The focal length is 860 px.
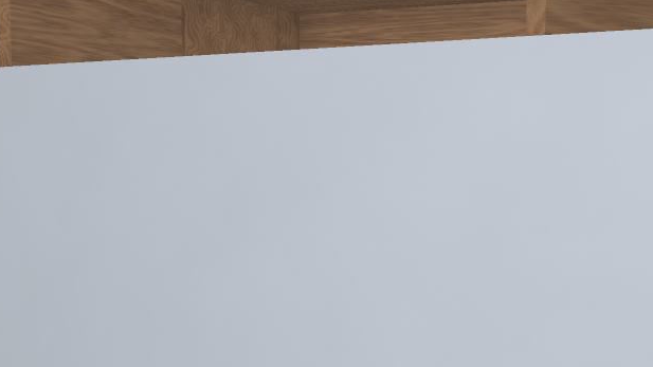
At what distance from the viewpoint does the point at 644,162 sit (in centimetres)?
26.9

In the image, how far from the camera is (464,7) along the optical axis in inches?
40.11

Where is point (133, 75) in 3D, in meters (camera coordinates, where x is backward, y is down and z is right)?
(-0.375, -0.048, -0.085)

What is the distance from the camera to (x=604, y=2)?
528 millimetres

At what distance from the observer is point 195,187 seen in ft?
1.184

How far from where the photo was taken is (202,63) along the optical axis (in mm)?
355

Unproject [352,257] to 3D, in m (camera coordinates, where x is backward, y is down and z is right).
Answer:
(-0.323, 0.028, 0.010)

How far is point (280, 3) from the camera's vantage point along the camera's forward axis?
3.281 ft

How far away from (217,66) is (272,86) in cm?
2.9

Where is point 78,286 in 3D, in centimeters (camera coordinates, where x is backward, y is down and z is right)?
(-40.2, 4.9, -11.8)

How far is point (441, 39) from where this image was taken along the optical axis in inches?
40.62

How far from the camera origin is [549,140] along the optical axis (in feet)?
0.929

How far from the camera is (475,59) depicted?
294 millimetres

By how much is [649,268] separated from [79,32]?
0.552 metres
